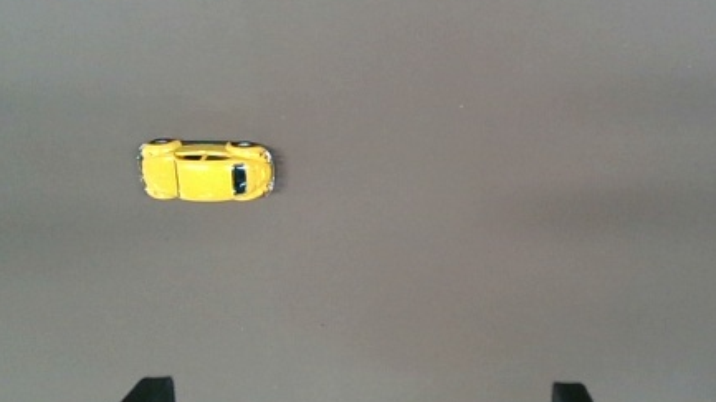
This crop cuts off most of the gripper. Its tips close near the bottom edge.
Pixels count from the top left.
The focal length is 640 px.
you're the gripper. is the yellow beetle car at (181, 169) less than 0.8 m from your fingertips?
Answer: yep
